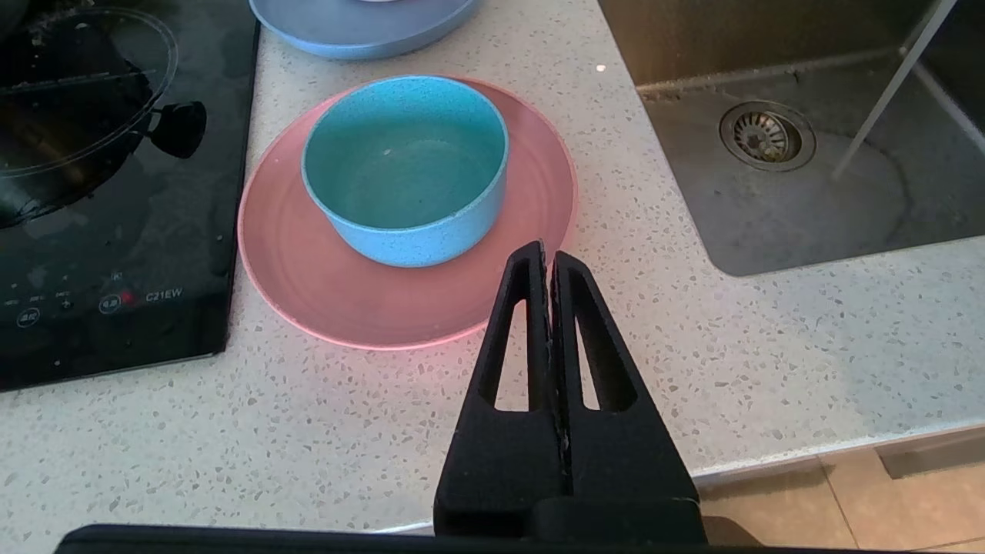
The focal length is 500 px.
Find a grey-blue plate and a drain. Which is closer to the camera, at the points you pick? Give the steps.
Grey-blue plate: pixel (343, 29), depth ~ 34.5 cm
Drain: pixel (767, 135), depth ~ 55.9 cm
Depths: 34.5 < 55.9
Closer to the camera: grey-blue plate
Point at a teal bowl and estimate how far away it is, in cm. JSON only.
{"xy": [405, 155], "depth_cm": 27.3}
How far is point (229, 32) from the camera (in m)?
0.354
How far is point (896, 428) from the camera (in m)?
0.220
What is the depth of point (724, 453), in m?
0.215
